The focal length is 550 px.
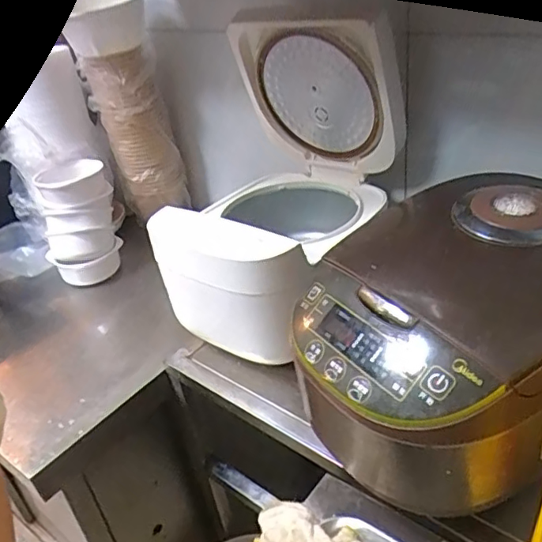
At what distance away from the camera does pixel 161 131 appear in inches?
44.42

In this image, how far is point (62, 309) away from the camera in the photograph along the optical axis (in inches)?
41.93

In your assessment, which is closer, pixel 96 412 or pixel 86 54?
pixel 96 412

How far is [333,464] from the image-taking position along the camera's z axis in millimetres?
612

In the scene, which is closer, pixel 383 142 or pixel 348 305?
pixel 348 305

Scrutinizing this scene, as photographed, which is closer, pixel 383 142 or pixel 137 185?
pixel 383 142

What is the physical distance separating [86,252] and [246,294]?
1.618ft

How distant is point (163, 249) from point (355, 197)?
12.10 inches

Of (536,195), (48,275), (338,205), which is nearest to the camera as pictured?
(536,195)

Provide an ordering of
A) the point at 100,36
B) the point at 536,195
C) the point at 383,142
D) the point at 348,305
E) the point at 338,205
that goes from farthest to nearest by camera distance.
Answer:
1. the point at 100,36
2. the point at 338,205
3. the point at 383,142
4. the point at 536,195
5. the point at 348,305

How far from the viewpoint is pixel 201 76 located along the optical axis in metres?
1.096

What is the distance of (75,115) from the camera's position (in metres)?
1.120

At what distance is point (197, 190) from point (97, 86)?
0.941 ft

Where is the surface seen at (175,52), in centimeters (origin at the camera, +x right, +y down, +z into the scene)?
(-19.3, -44.2, 111.9)

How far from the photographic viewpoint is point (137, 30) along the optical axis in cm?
101.0

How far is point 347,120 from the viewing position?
83.0cm

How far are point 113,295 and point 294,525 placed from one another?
0.686 metres

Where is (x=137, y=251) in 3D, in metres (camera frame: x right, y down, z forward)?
(-0.288, -0.042, 1.190)

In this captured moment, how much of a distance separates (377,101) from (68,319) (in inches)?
27.36

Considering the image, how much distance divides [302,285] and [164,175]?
2.062 feet

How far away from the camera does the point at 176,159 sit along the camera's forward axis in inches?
45.66

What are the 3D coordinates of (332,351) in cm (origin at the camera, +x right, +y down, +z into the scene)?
(5.4, 7.2, 48.9)

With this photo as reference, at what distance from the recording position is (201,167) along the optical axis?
3.821 feet
